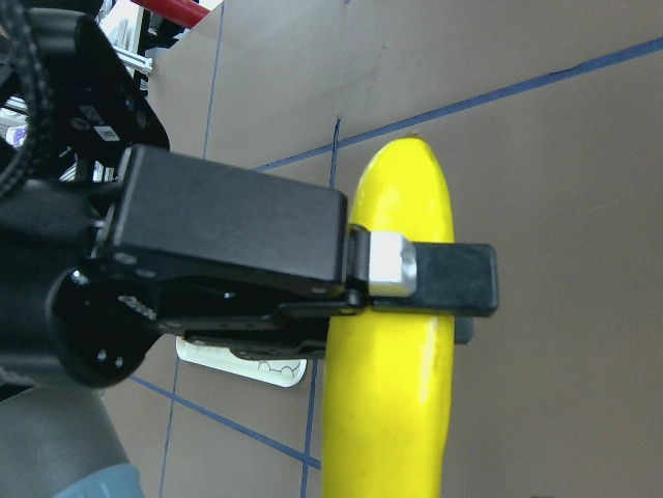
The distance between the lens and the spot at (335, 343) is 14.4 centimeters.
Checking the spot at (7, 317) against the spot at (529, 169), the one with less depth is the spot at (7, 317).
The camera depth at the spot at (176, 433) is 84.7 centimeters.
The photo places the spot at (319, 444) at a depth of 56.8 centimeters.
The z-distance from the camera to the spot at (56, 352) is 13.3 centimeters.
